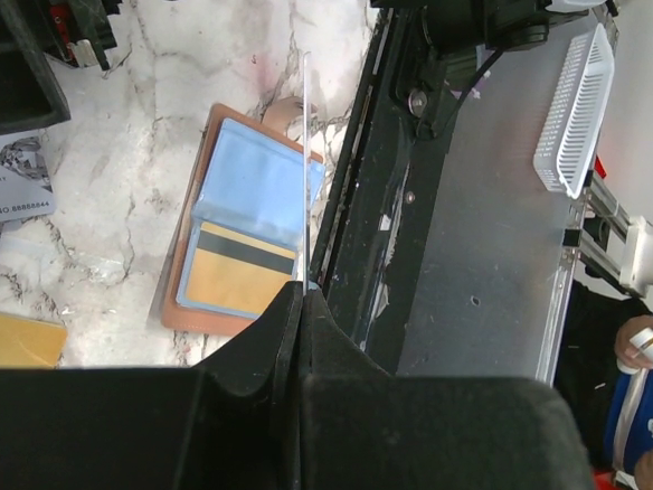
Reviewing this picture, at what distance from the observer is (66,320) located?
0.26m

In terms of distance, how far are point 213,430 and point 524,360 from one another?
74.2 centimetres

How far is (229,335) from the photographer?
0.32 metres

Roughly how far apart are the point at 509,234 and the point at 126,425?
65.2 cm

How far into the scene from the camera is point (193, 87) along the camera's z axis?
298mm

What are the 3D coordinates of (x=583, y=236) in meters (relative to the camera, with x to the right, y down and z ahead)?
(0.438, -0.014, 0.748)

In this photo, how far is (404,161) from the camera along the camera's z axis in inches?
17.85

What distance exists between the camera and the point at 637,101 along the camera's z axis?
6.943 feet

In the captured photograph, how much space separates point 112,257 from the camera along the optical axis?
0.27 m

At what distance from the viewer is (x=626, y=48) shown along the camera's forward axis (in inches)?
85.86

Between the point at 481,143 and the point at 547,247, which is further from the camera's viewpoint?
the point at 547,247

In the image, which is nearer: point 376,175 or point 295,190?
point 295,190

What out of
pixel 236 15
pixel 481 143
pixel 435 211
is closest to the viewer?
pixel 236 15

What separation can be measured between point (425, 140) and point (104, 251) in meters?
0.34

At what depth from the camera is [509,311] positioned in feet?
2.10

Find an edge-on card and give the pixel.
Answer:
(305, 172)

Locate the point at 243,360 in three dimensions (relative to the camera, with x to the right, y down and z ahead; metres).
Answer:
(-0.016, 0.022, 0.083)

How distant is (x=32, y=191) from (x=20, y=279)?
0.05m
